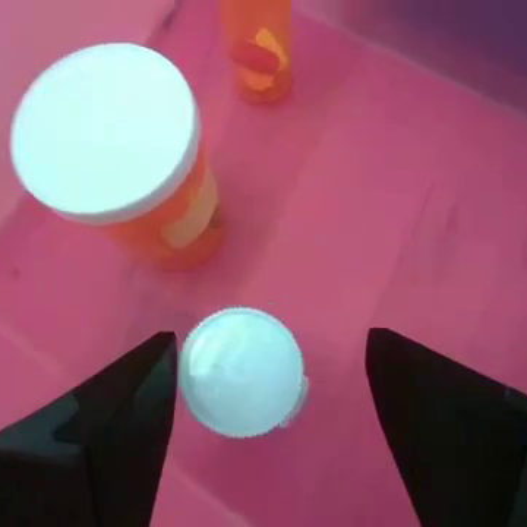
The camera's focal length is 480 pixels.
Query: In the camera image, which way should you move to go from the white cap near [106, 122] toward the small bottle near [261, 34], left or right?
Result: right
Query: Starting at the small bottle near [261, 34] in the picture, which horizontal direction leads toward the white cap near [106, 122], right or left?
Result: left
Query: Moving the pink bin near [447, 218] away from the photo's centre by pulling: which side is the puller on, right or left?
Result: right
Query: Sweeping your gaze down the frame from its upper edge, which would you notice first, the white cap near [106, 122] or the small bottle near [261, 34]?
Result: the small bottle
